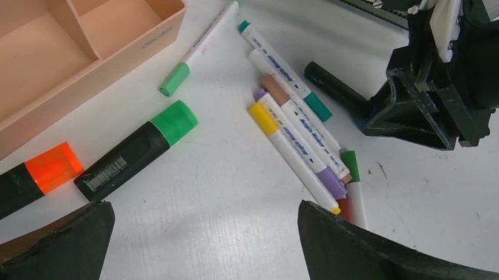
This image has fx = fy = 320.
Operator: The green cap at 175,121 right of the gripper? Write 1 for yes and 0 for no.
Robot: 0
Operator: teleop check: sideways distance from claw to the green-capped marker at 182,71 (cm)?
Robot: 2.1 centimetres to the left or so.
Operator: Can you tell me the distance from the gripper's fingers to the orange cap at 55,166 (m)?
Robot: I'd put it at 0.132 metres.
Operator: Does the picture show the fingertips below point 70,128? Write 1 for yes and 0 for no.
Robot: 1.
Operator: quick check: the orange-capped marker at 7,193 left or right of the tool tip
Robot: I'd say left.
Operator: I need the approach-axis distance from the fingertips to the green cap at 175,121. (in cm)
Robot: Approximately 11.2 centimetres.
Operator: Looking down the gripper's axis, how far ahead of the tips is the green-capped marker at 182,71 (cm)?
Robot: About 15.8 centimetres along the axis.
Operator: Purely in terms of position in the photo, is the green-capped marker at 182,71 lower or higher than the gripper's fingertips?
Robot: In the photo, the green-capped marker at 182,71 appears higher than the gripper's fingertips.
